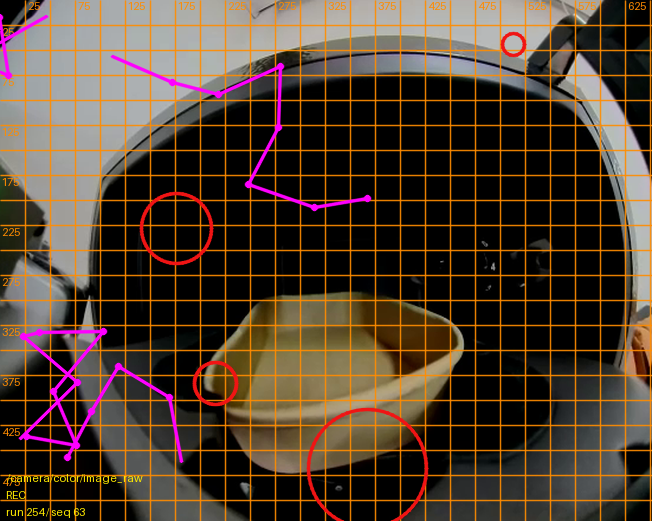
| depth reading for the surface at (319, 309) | 17.5 cm |
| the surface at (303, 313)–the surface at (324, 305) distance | 2.1 cm |
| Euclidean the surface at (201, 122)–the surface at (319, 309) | 16.7 cm |
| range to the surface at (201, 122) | 6.0 cm |
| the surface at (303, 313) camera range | 17.1 cm |
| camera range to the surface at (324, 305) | 17.6 cm |
